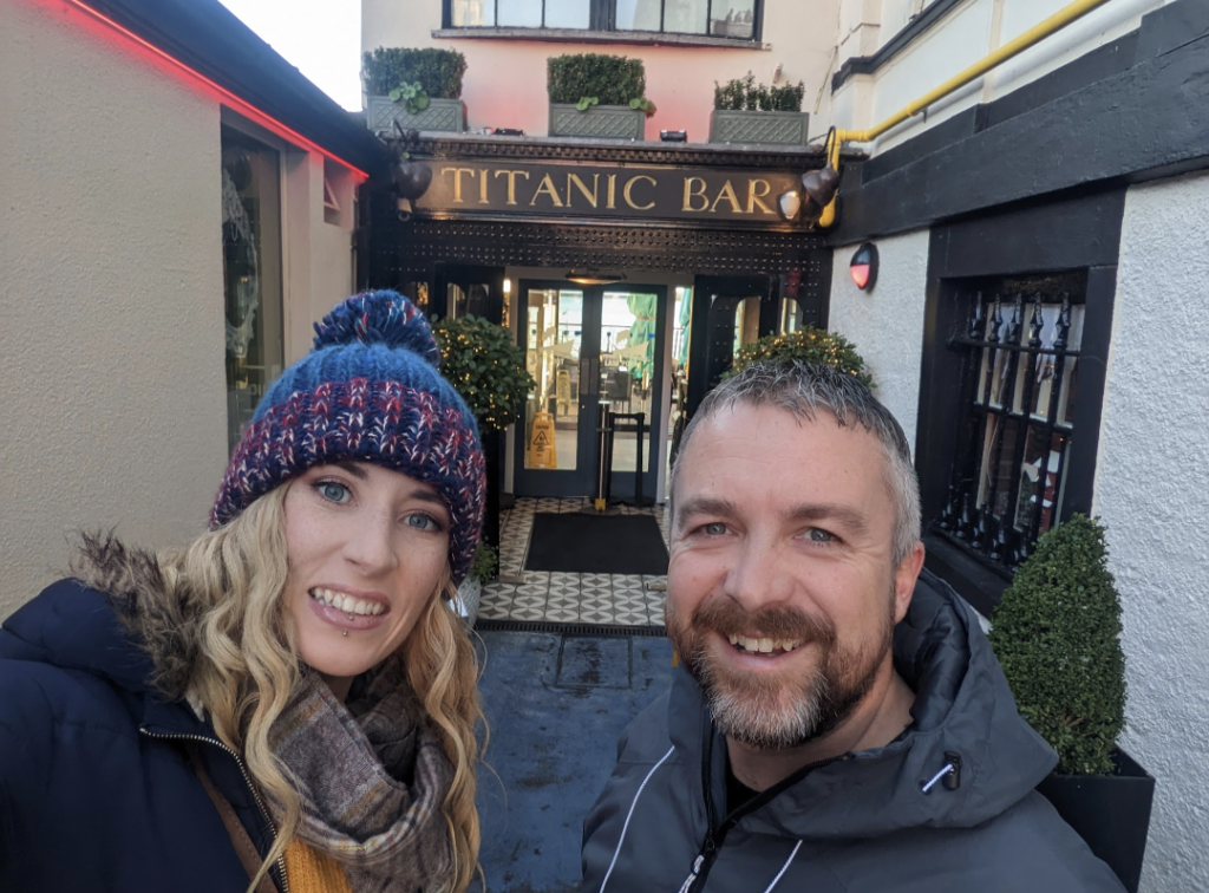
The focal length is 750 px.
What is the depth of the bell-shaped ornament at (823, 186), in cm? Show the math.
Edge pixels: (824, 166), (824, 207)
Real span ≈ 30.0 cm
Span in pixels = 207 - 166 = 41 px
Depth = focal length × real span / span in pixels = 750 × 30.0 / 41 = 548.8 cm
